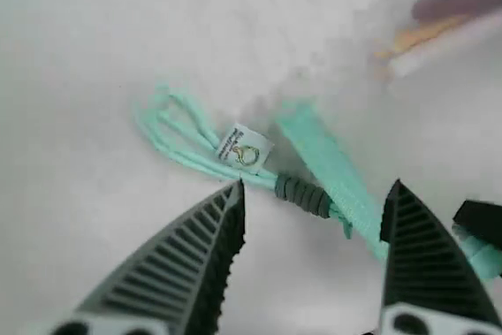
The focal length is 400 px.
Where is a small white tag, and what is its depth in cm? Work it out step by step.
Location: (245, 149)
Edges: (224, 138), (265, 160)
Size in the image = √((265 − 224)² + (160 − 138)²) = 47 px
Actual size ≈ 3.0 cm
Distance = focal length × actual size / size in the image = 400 × 3.0 / 47 = 25.5 cm
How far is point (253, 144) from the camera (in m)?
0.251
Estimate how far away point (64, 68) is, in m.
0.247
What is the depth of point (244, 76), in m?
0.244
